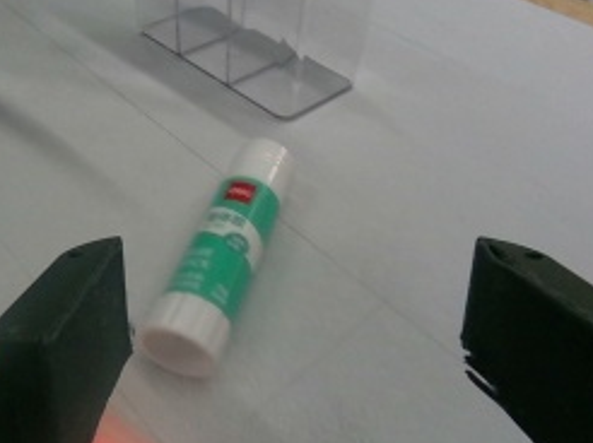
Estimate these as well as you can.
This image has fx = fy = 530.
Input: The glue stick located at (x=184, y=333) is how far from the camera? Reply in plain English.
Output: The glue stick located at (x=184, y=333) sits about 5.9 in away.
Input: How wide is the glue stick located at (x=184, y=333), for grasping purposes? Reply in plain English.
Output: Probably around 0.9 in.
